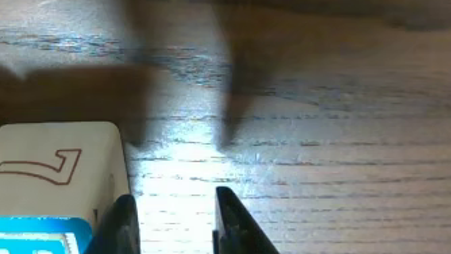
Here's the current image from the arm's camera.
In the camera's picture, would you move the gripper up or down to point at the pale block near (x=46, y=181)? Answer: Up.
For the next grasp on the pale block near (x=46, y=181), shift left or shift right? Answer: Left.
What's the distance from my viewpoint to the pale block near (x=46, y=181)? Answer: ~8.5 cm.
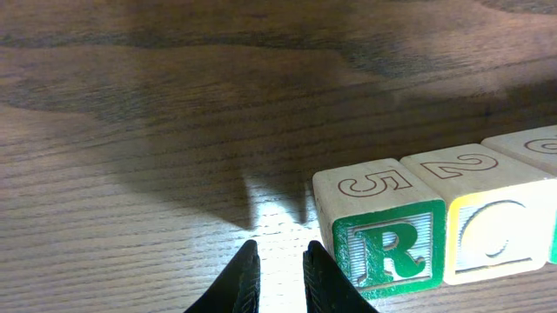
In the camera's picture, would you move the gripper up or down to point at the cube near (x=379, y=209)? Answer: Up.
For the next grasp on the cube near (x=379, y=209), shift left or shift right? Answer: Right.
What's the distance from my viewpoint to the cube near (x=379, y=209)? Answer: ~7.4 cm.
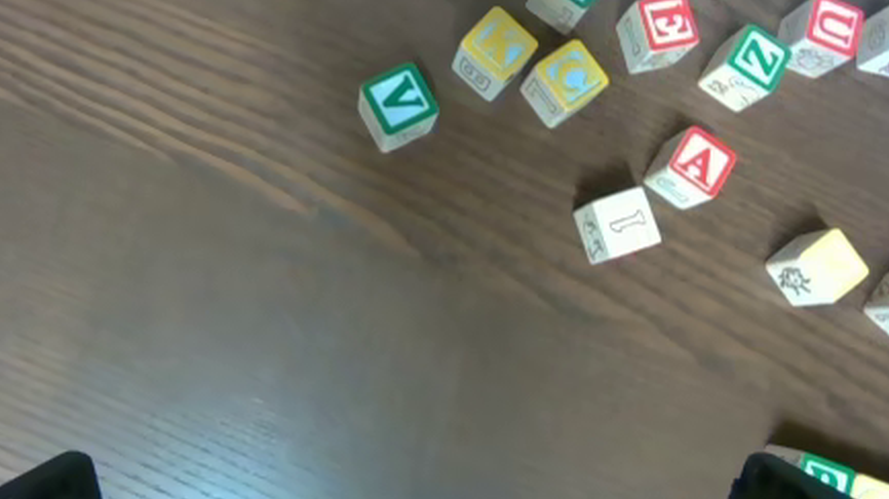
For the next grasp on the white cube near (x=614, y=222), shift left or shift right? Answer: Right.
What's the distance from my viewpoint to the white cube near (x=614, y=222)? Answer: ~33.5 cm.
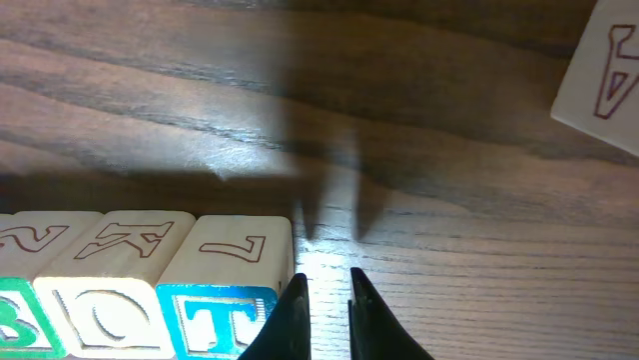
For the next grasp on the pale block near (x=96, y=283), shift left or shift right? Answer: Left.
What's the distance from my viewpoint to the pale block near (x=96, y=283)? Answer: ~8.1 cm.
